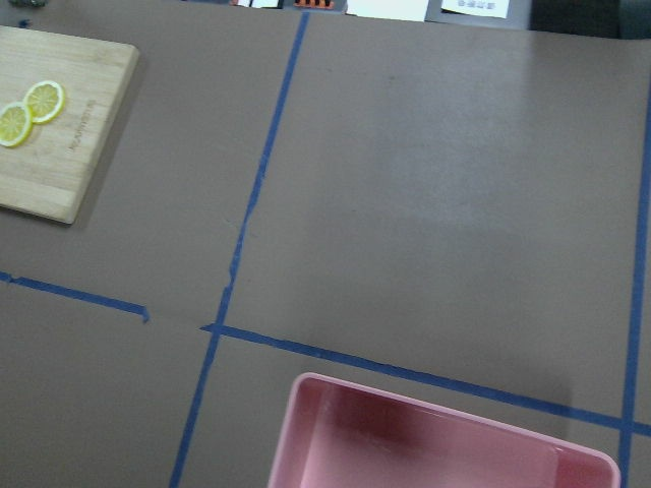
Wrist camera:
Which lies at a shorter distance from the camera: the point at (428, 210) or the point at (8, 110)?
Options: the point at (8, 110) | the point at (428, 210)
the point at (428, 210)
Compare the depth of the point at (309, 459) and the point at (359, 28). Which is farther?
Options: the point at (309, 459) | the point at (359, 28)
the point at (359, 28)
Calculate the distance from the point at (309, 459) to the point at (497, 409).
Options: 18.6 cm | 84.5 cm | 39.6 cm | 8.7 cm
18.6 cm
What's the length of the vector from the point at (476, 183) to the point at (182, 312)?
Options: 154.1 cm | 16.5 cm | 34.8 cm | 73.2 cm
34.8 cm
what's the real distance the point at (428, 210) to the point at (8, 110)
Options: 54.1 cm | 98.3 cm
54.1 cm
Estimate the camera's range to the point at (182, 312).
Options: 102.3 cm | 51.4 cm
51.4 cm
